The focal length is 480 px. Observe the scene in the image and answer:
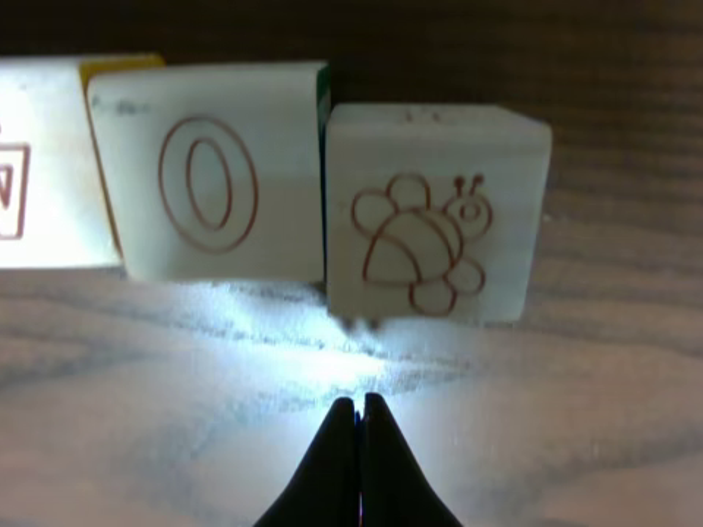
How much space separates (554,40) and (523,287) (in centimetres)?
4.7

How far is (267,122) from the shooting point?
0.061 m

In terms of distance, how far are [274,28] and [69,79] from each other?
0.037 meters

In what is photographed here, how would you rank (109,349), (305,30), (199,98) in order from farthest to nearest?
(109,349) > (305,30) > (199,98)

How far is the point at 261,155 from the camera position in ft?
0.206

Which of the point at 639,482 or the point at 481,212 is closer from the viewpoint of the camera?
the point at 481,212

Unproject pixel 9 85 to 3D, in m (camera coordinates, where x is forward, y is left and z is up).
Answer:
(0.061, 0.044, 0.023)

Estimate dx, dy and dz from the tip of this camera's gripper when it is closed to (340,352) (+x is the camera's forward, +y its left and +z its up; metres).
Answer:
(0.017, 0.002, 0.014)

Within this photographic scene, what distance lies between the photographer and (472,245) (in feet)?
0.223

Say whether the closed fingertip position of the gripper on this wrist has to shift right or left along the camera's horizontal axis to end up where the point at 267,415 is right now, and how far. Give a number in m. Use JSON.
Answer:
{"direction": "left", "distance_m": 0.021}

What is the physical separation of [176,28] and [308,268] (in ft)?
0.169

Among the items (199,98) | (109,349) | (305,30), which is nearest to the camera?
(199,98)

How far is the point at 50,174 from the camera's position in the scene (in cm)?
6.5

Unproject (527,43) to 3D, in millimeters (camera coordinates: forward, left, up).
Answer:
(84, -32, 39)

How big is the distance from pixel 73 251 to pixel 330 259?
3.8 cm

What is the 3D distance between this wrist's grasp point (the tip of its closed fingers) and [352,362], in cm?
2.1

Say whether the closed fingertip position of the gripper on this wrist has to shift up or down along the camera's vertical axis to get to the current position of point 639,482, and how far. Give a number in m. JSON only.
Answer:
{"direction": "down", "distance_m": 0.025}

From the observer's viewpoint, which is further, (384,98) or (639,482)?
(639,482)

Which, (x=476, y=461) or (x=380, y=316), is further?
(x=476, y=461)

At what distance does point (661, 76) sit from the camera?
3.40 inches

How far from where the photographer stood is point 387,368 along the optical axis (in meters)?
0.114

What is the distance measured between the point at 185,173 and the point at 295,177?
1.5 cm

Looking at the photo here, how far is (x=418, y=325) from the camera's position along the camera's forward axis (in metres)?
0.109

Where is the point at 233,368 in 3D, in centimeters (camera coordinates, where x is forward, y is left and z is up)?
(11.4, 2.8, -2.5)

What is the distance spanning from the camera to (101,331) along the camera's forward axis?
11.1 centimetres

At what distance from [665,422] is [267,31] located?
130mm

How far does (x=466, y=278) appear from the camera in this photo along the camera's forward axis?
7.0 cm
